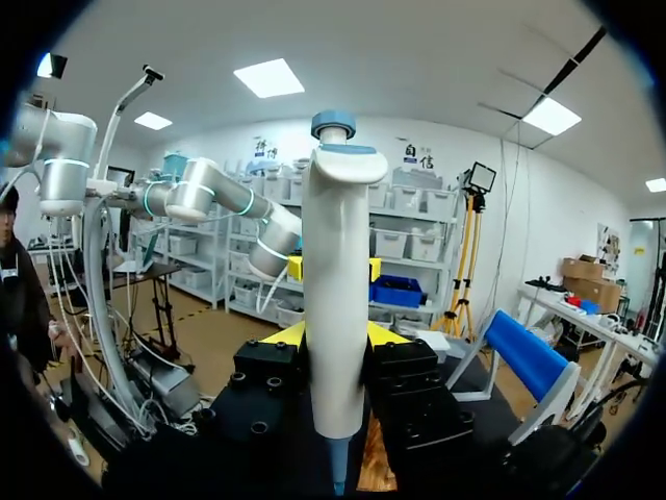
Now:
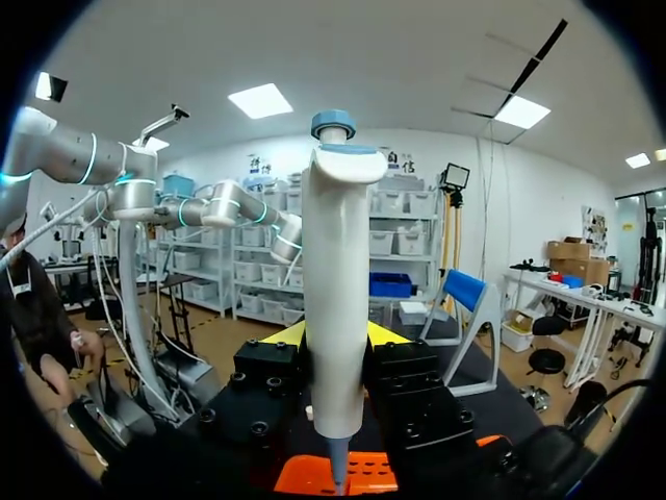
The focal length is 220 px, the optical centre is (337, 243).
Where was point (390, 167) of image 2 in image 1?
[407, 161]
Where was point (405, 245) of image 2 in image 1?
[419, 249]
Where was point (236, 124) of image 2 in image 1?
[242, 103]
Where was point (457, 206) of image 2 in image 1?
[478, 211]
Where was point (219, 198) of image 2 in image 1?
[186, 181]
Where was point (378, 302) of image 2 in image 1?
[383, 308]
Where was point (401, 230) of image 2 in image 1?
[415, 232]
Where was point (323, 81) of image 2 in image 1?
[339, 60]
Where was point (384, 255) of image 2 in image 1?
[395, 259]
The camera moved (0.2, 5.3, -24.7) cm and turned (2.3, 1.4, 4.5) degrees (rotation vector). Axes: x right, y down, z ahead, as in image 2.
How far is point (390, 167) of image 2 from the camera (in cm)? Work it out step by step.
In image 1: (407, 161)
Lens distortion: too large to triangulate
Depth by eye ≈ 265.4 cm
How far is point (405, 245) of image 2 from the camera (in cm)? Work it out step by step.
In image 1: (419, 249)
Lens distortion: small
Without the rotation = (419, 249) rotated by (-2.3, -1.4, -4.5) degrees = (414, 252)
Disparity in x = 414 - 405 = 9 px, too small to triangulate
Depth by eye ≈ 208.2 cm
